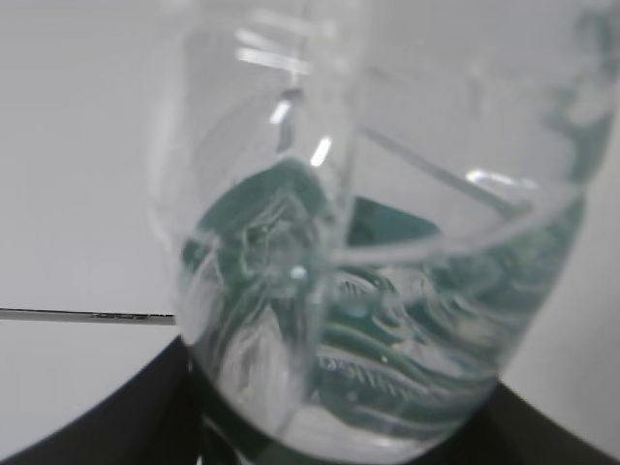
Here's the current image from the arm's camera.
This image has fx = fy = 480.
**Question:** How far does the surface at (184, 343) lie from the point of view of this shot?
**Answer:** Looks like 10.1 centimetres.

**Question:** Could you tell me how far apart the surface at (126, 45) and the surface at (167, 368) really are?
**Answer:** Around 26.4 centimetres, point to point.

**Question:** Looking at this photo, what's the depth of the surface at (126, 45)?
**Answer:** 30.0 centimetres.

